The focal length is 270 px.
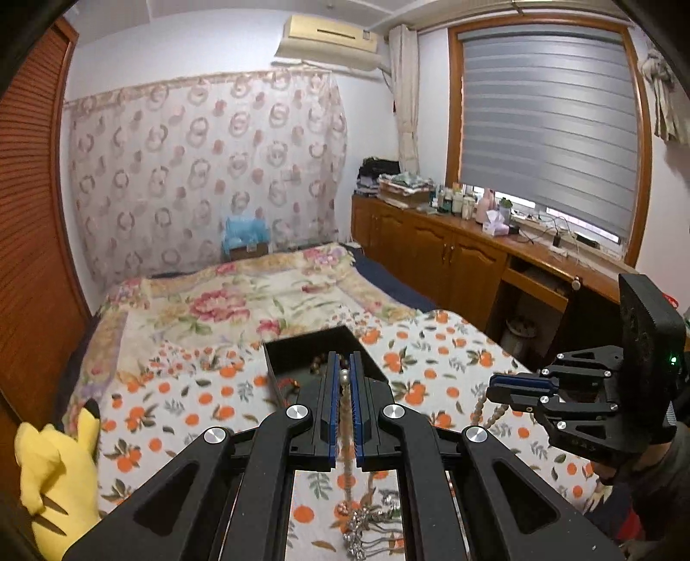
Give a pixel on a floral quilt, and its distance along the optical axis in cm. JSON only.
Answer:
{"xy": [241, 297], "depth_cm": 110.7}

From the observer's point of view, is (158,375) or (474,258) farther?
(474,258)

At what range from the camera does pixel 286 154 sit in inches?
73.05

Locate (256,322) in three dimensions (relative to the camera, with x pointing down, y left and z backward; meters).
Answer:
(0.107, 0.328, -0.952)

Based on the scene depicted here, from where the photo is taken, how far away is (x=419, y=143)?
194.9cm

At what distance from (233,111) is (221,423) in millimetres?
2055

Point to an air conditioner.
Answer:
[328, 40]

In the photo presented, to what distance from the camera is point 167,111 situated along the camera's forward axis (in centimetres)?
123.5

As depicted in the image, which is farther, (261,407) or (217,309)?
(217,309)

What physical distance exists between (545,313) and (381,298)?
111.8 centimetres

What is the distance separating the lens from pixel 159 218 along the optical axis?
1.568 m

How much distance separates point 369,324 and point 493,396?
0.790 meters

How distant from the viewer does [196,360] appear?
2.280 ft

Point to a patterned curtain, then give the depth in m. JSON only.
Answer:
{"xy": [207, 172], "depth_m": 1.632}

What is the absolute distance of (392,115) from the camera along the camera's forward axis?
206.5 centimetres

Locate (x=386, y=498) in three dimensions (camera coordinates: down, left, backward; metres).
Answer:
(0.219, -0.045, -0.219)

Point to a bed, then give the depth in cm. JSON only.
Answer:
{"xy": [180, 410], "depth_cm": 29.2}

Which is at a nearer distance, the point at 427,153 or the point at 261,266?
the point at 261,266

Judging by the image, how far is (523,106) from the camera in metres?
1.112

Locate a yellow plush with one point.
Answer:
(56, 479)

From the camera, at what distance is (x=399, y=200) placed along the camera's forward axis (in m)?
1.842

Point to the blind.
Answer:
(547, 129)

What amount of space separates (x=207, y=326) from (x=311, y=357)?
2.287ft
